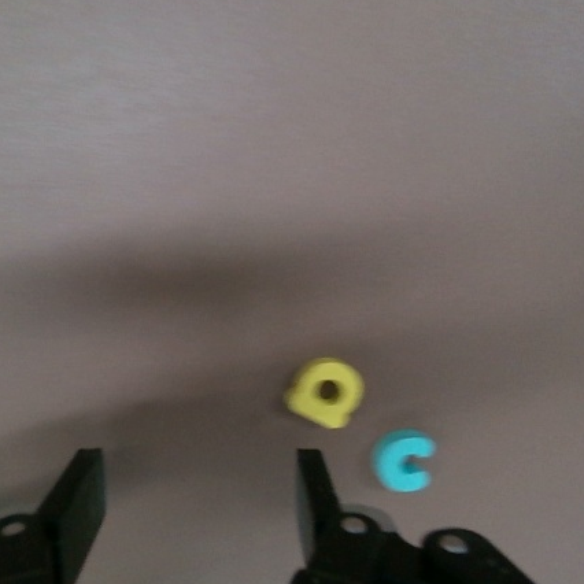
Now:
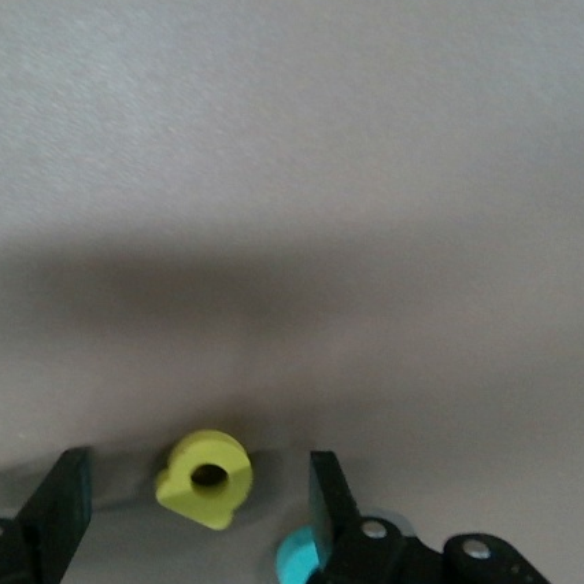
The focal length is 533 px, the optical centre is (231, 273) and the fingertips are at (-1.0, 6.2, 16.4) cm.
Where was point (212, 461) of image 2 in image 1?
[329, 377]
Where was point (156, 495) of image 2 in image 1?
[287, 405]
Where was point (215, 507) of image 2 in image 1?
[332, 412]
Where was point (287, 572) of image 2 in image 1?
[383, 465]
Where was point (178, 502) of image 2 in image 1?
[305, 409]
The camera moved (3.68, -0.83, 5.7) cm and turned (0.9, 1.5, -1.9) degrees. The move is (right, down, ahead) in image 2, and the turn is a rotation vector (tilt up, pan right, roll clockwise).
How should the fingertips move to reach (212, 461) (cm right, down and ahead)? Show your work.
Same point in image 1: (329, 377)
Lens distortion: small
Corrected for the turn = (329, 377) rotated by (-0.9, -1.5, 1.9) degrees = (311, 388)
Parallax in x = 311 - 212 = 99 px
Pixels from centre = 311 - 231 = 80 px
Depth = (focal length * move right - pixels from centre * move ahead) / parallax = (533 * 3.68 - 80 * 5.7) / 99 = (1961.44 - 456) / 99 = 1505.44 / 99 = 15.2 cm
Right of the camera = (x - centre x) * depth / focal length = (212 - 231) * 15.2 / 533 = -0.5 cm
Down from the camera = (y - centre y) * depth / focal length = (461 - 273) * 15.2 / 533 = 5.4 cm
Offset = (right, down, depth) - fingertips = (-0.5, 5.4, 15.2) - (-1.0, 6.2, 16.4) = (0.5, -0.8, -1.2) cm
Would the fingertips close on that exact spot? yes
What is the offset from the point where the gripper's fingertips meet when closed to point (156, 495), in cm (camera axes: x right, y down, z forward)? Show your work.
Same point in image 1: (287, 405)
Lens distortion: small
Corrected for the turn = (287, 405) rotated by (-0.9, -1.5, 1.9) degrees = (269, 415)
Parallax in x = 269 - 156 = 113 px
Pixels from centre = 269 - 231 = 38 px
Depth = (focal length * move right - pixels from centre * move ahead) / parallax = (533 * 3.68 - 38 * 5.7) / 113 = (1961.44 - 216.6) / 113 = 1744.84 / 113 = 15.4 cm
Right of the camera = (x - centre x) * depth / focal length = (156 - 231) * 15.4 / 533 = -2.2 cm
Down from the camera = (y - centre y) * depth / focal length = (495 - 273) * 15.4 / 533 = 6.4 cm
Offset = (right, down, depth) - fingertips = (-2.2, 6.4, 15.4) - (-1.0, 6.2, 16.4) = (-1.2, 0.2, -1.0) cm
Would the fingertips close on that exact spot? yes
